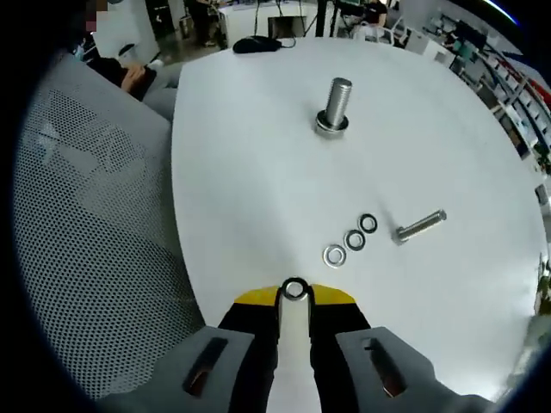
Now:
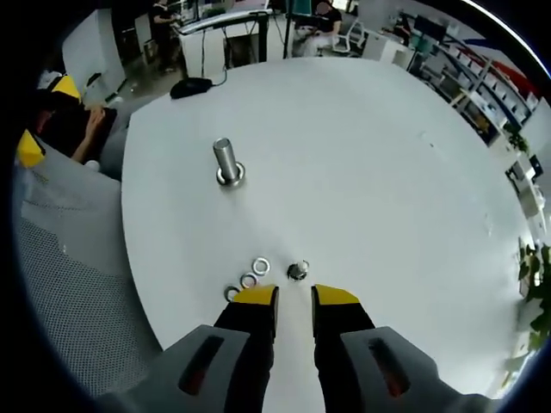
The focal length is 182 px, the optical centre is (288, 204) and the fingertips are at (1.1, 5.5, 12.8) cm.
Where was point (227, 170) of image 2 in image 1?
[336, 115]
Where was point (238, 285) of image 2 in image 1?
[342, 243]
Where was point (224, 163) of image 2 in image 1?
[335, 105]
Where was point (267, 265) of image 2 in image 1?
[374, 224]
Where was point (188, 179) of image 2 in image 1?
[272, 122]
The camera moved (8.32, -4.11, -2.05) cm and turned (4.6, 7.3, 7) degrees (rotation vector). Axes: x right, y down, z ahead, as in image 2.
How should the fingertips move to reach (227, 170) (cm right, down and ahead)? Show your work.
Same point in image 1: (336, 115)
Lens distortion: too large to triangulate
Depth by eye ≈ 19.2 cm
Right of the camera ≈ -6.8 cm
Down from the camera ≈ -3.8 cm
Offset = (right, down, depth) - fingertips = (-6.8, -3.8, 19.2) - (1.1, 5.5, 12.8) = (-7.9, -9.3, 6.4) cm
Between the fingers? no
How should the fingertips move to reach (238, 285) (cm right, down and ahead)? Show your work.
Same point in image 1: (342, 243)
Lens distortion: too large to triangulate
Depth by eye ≈ 16.8 cm
Right of the camera ≈ -5.2 cm
Down from the camera ≈ 8.3 cm
Offset = (right, down, depth) - fingertips = (-5.2, 8.3, 16.8) - (1.1, 5.5, 12.8) = (-6.3, 2.8, 4.0) cm
Between the fingers? no
